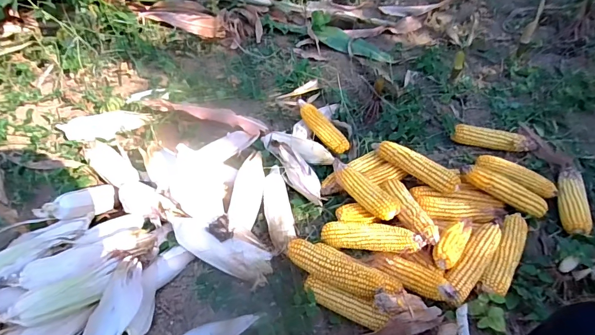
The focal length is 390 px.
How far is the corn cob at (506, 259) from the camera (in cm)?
77.5
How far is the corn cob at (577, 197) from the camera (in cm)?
88.2
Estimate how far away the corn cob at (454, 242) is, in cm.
76.1
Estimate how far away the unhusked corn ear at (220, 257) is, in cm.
79.0
